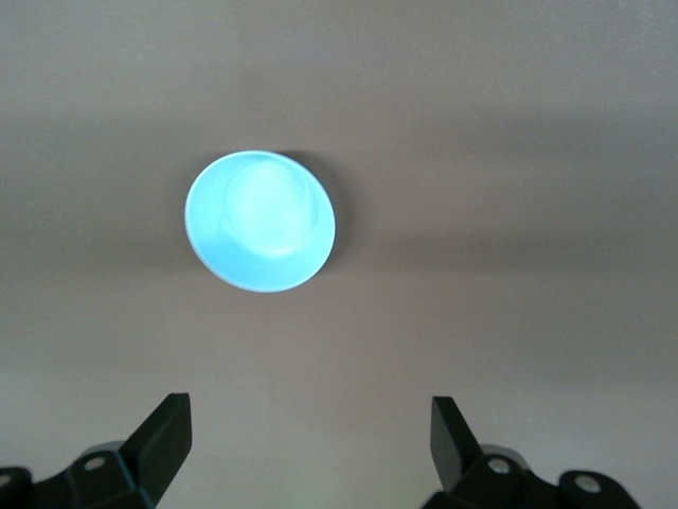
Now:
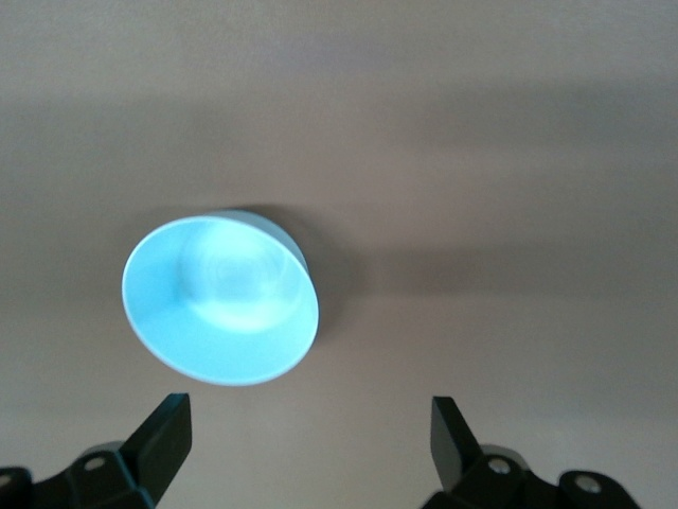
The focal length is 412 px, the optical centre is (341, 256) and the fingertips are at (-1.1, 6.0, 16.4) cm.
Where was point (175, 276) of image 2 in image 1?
[220, 207]
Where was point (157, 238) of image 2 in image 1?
[216, 168]
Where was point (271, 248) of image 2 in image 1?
[301, 182]
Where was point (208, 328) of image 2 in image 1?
[243, 252]
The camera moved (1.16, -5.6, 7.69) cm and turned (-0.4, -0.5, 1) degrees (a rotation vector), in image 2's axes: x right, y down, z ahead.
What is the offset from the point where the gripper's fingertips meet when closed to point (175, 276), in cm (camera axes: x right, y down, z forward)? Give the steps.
Match in image 1: (220, 207)
Lens distortion: small
Corrected for the turn = (220, 207) rotated by (0.4, 0.5, -1) degrees = (223, 206)
Parallax in y = 206 - 276 = -70 px
Pixels from centre = 206 - 256 = -50 px
Depth = (focal length * move down - pixels from centre * move ahead) / parallax = (412 * (-5.6) - (-50) * 7.69) / (-70) = (-2307.2 - (-384.5)) / (-70) = -1922.7 / (-70) = 27.5 cm
Right of the camera = (x - centre x) * depth / focal length = (175 - 341) * 27.5 / 412 = -11.1 cm
Down from the camera = (y - centre y) * depth / focal length = (276 - 256) * 27.5 / 412 = 1.3 cm
Offset = (right, down, depth) - fingertips = (-11.1, 1.3, 27.5) - (-1.1, 6.0, 16.4) = (-10.0, -4.7, 11.1) cm
Between the fingers? no
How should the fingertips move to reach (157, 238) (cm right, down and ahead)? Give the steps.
Match in image 1: (216, 168)
Lens distortion: small
Corrected for the turn = (216, 168) rotated by (0.4, 0.5, -1) degrees = (218, 167)
Parallax in y = 167 - 238 = -71 px
Pixels from centre = 167 - 256 = -89 px
Depth = (focal length * move down - pixels from centre * move ahead) / parallax = (412 * (-5.6) - (-89) * 7.69) / (-71) = (-2307.2 - (-684.41)) / (-71) = -1622.79 / (-71) = 22.9 cm
Right of the camera = (x - centre x) * depth / focal length = (157 - 341) * 22.9 / 412 = -10.2 cm
Down from the camera = (y - centre y) * depth / focal length = (238 - 256) * 22.9 / 412 = -1.0 cm
Offset = (right, down, depth) - fingertips = (-10.2, -1.0, 22.9) - (-1.1, 6.0, 16.4) = (-9.1, -7.0, 6.5) cm
Between the fingers? no
